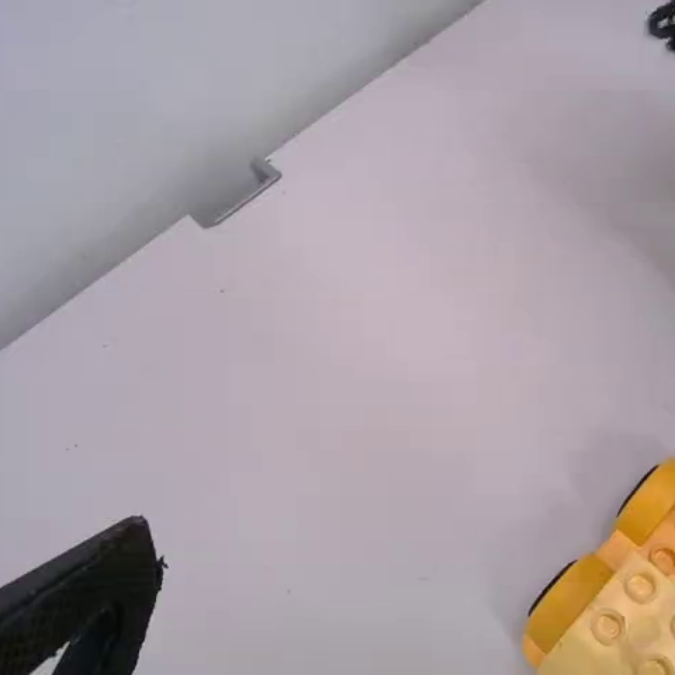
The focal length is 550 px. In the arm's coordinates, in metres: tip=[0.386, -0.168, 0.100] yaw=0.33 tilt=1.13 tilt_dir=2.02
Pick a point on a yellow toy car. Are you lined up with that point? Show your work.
Yellow toy car: at (616, 611)
Spot straight below the gripper: (511, 656)
Gap right in the picture ≈ 0.037 m
Gap up in the picture ≈ 0.005 m
Picture right, in the arm's axes = (cos(yaw), sin(yaw)) = (cos(0.33), sin(0.33)) = (0.946, 0.324)
Picture up, in the arm's axes = (-sin(yaw), cos(yaw)) = (-0.324, 0.946)
Move = gap right × picture right + gap up × picture up = 0.037 × (0.946, 0.324) + 0.005 × (-0.324, 0.946) = (0.033, 0.017) m
Goal = tip + move = (0.386, -0.168) + (0.033, 0.017) = (0.419, -0.151) m
Distance to move = √(0.033² + 0.017²) = 0.037 m
Lined up (within 0.02 m)? 0.037 ≥ 0.02, so no
